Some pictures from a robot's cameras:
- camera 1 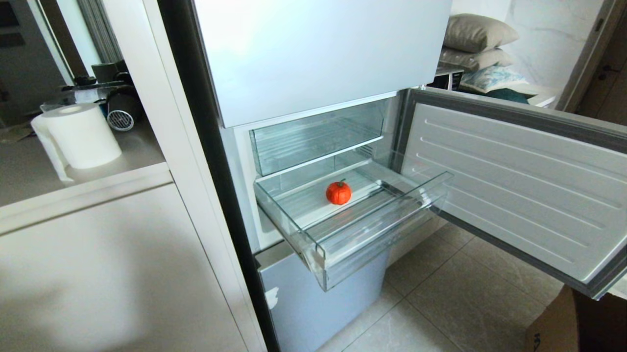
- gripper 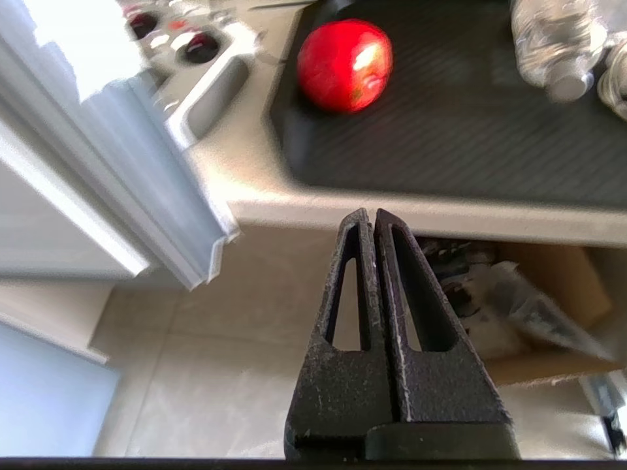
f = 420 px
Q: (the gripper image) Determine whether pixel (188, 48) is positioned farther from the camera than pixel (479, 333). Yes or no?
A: No.
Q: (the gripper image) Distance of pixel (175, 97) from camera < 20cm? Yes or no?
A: No.
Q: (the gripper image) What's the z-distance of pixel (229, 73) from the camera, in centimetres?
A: 45.0cm.
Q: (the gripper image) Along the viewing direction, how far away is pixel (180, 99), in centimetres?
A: 41.5cm.
